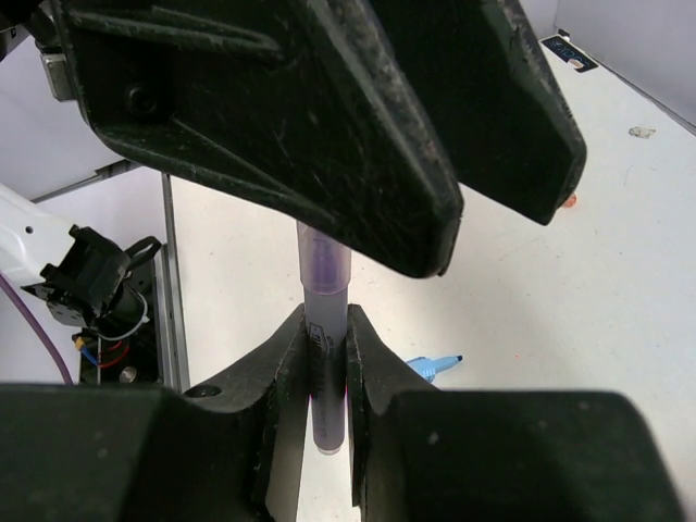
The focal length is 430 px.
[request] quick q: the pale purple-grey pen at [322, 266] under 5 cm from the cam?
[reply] No.
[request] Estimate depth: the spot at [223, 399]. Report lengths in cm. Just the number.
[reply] 7.0
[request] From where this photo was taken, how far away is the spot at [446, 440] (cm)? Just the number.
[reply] 3.2
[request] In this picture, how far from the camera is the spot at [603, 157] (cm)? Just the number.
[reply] 55.7
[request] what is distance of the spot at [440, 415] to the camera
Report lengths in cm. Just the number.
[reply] 3.3
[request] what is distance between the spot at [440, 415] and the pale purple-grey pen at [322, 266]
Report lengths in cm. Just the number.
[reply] 6.8
